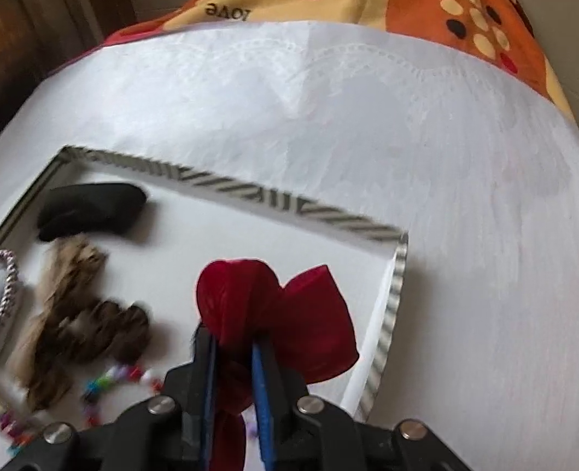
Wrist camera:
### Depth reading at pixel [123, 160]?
0.269m

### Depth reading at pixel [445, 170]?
0.271m

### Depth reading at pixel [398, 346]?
0.214m

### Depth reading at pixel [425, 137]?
0.275m

